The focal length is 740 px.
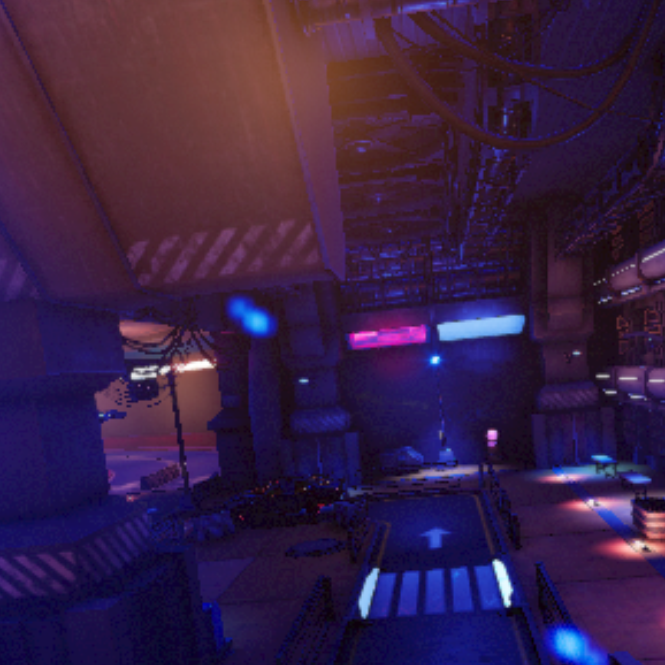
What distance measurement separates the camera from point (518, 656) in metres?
13.7

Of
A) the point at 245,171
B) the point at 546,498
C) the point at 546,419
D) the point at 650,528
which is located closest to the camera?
the point at 245,171

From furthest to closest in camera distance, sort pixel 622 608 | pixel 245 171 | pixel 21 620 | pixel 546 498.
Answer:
pixel 546 498, pixel 622 608, pixel 21 620, pixel 245 171

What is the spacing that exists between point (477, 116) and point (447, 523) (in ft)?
50.0

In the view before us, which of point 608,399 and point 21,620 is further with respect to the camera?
point 608,399

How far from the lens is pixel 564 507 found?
85.6 feet

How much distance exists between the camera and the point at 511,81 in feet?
49.3

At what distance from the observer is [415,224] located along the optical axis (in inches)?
1338

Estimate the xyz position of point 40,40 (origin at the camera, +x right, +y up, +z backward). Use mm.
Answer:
(-3205, 3135, -9239)

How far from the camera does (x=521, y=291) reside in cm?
3934

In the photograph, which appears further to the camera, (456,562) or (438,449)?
(438,449)

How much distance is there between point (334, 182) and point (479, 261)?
2643 cm

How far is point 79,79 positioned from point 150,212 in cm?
182

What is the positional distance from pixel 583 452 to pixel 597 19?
23.4 meters

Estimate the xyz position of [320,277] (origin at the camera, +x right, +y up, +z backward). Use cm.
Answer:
(-13, 79, -1232)

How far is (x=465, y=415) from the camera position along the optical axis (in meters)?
39.9

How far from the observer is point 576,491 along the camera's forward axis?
28.8m

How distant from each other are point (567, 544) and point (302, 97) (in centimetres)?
1599

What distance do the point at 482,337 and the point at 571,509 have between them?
15.5m

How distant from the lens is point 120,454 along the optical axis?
76483 mm

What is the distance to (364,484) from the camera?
37.0m

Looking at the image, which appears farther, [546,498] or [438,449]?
[438,449]

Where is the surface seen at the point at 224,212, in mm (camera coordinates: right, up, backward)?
(-1421, 1522, -10638)
